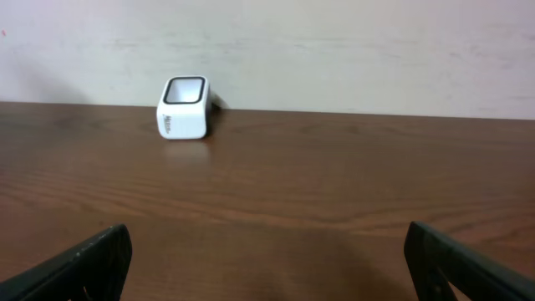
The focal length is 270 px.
the white barcode scanner lateral displacement = Left by 0.148m
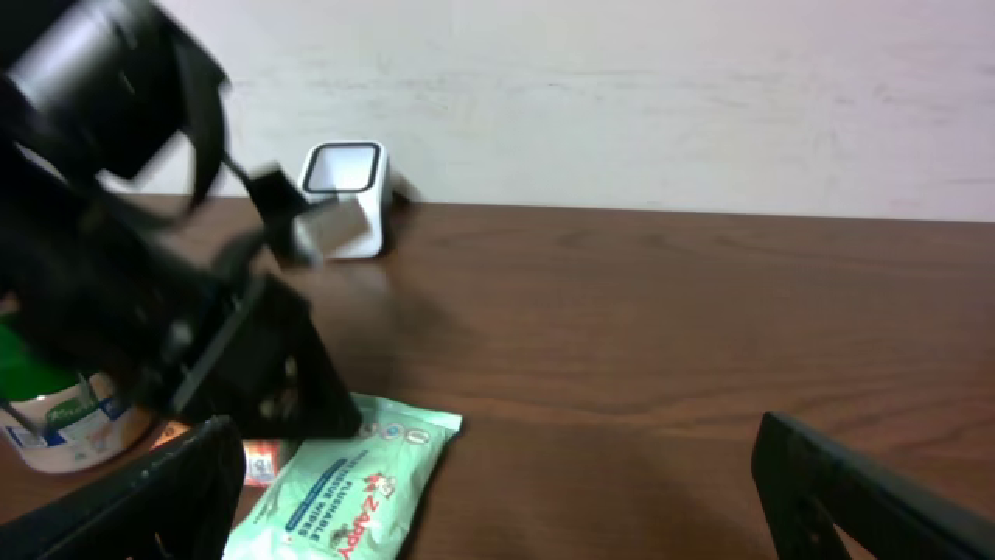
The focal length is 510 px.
the green-lidded jar @ column 98, row 425 lateral displacement = Left by 0.225m
